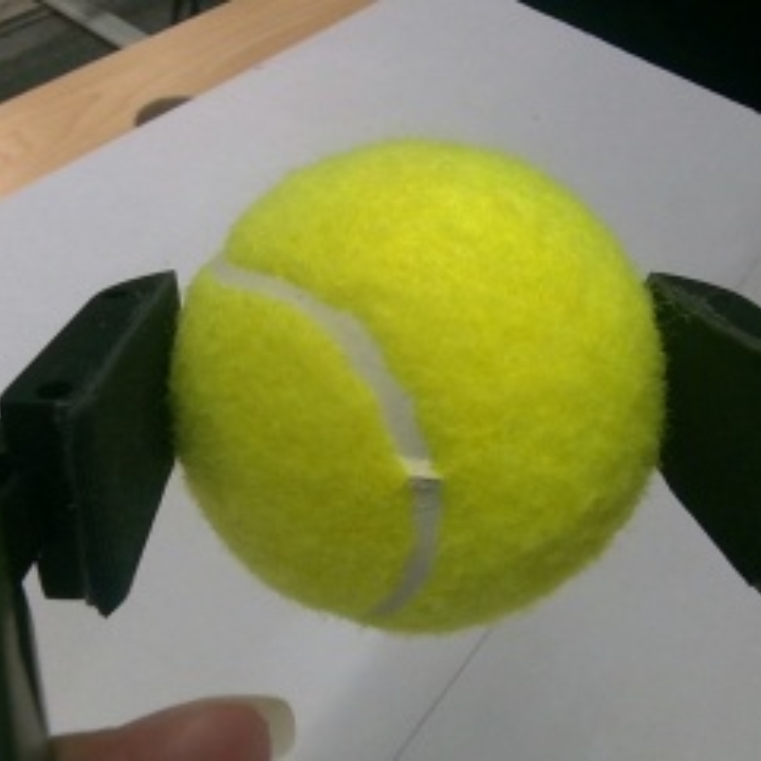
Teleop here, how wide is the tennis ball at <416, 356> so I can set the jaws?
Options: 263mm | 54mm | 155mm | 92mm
54mm
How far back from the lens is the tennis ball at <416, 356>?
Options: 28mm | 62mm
62mm
